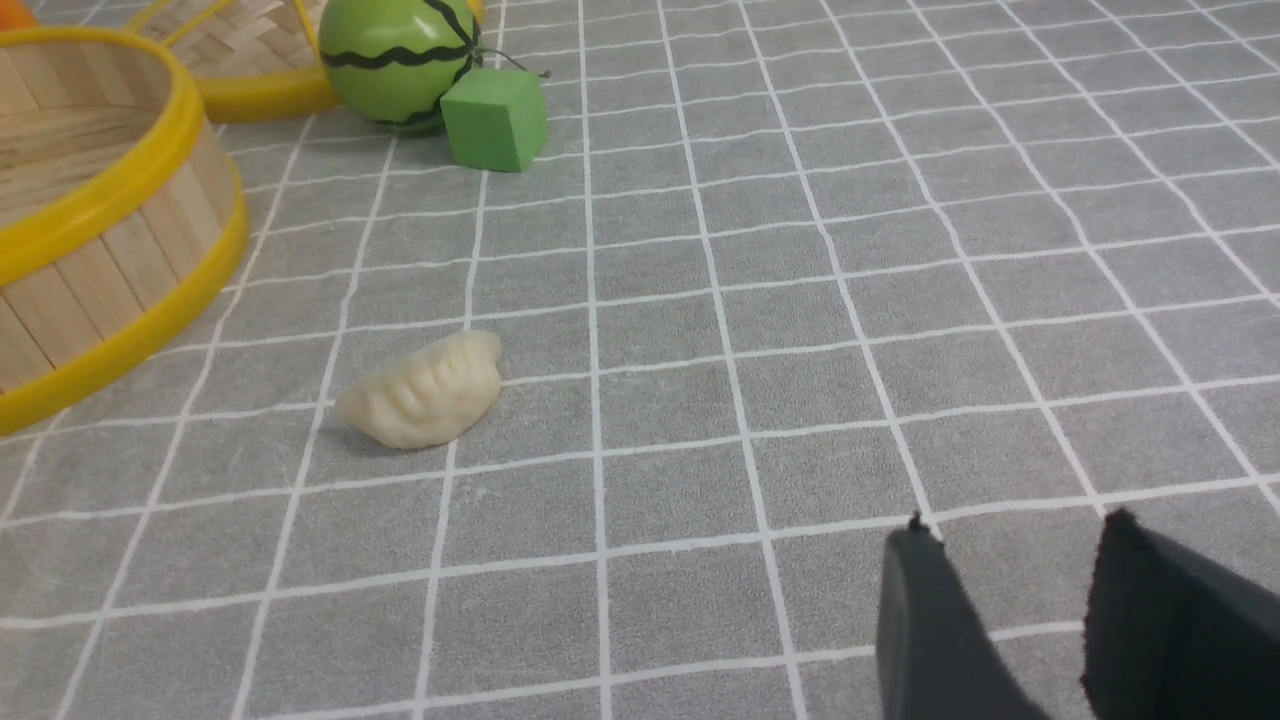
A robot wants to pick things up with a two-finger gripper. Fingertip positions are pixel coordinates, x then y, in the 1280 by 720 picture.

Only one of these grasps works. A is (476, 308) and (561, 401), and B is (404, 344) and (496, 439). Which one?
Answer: B

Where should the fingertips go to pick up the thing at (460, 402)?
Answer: [[400, 353], [480, 439]]

